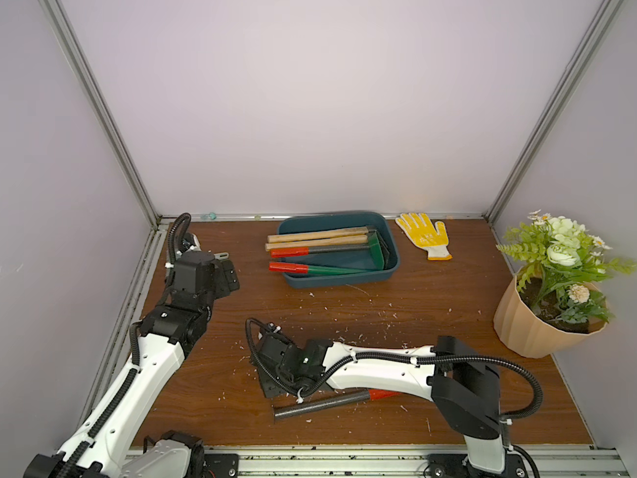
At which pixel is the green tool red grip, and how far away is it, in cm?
(377, 257), 105.3 cm
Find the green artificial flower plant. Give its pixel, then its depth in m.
(560, 266), 0.738 m
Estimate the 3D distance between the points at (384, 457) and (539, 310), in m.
0.513
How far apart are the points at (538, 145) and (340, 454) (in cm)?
97.6
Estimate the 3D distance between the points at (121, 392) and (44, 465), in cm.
10.0
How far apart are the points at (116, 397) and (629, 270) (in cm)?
94.6
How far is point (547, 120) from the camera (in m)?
0.951
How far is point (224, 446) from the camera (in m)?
0.790
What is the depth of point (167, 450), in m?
0.609
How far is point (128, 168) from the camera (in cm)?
107.8
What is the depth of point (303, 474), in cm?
76.3
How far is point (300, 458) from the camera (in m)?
0.783
